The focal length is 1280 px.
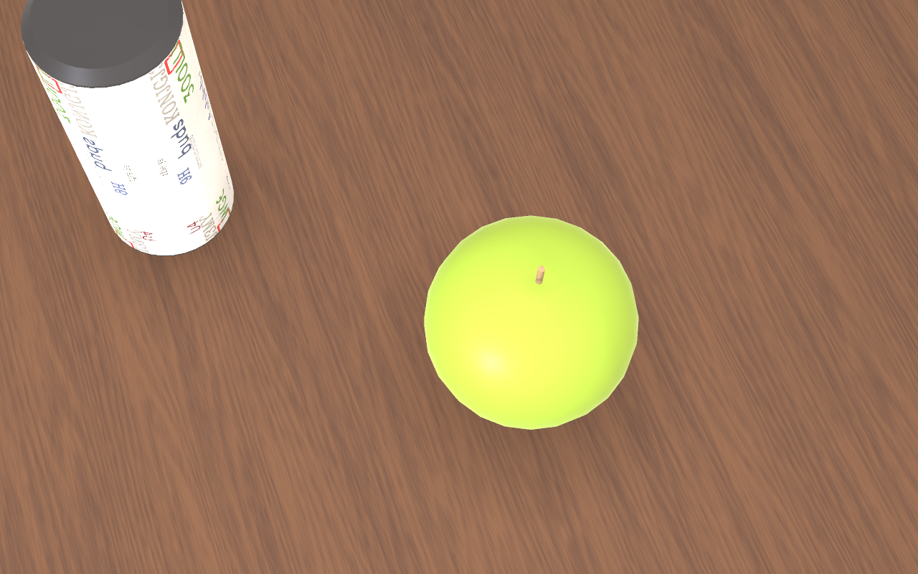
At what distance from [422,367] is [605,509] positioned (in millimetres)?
91

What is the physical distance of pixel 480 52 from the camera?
1.894 feet

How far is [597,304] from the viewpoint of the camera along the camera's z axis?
1.481 feet

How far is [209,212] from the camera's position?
51.2 centimetres

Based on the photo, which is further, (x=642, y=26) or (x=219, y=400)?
(x=642, y=26)

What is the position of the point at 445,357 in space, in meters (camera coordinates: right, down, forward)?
(-0.005, 0.026, 0.462)

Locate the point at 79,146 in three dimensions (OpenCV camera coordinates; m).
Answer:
(-0.136, -0.050, 0.457)

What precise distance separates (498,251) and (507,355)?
38 millimetres

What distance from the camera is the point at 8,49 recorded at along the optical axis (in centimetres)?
57.1

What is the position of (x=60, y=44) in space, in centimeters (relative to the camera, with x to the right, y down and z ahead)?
(-12.9, -7.9, 41.3)

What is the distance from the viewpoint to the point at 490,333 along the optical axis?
1.467 feet

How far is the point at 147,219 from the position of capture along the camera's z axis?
0.497 m

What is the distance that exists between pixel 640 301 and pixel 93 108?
23.1cm

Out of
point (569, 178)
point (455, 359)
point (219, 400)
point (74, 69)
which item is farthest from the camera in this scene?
point (569, 178)

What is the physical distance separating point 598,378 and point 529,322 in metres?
0.034

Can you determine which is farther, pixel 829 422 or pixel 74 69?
pixel 829 422

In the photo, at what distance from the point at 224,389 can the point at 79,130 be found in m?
0.121

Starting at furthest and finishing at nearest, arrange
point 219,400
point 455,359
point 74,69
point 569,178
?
point 569,178 → point 219,400 → point 455,359 → point 74,69

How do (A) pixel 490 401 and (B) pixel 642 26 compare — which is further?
(B) pixel 642 26

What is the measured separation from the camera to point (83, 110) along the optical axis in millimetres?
426

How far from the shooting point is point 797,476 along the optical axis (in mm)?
499

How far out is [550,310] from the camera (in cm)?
44.6

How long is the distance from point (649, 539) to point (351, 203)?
186 mm
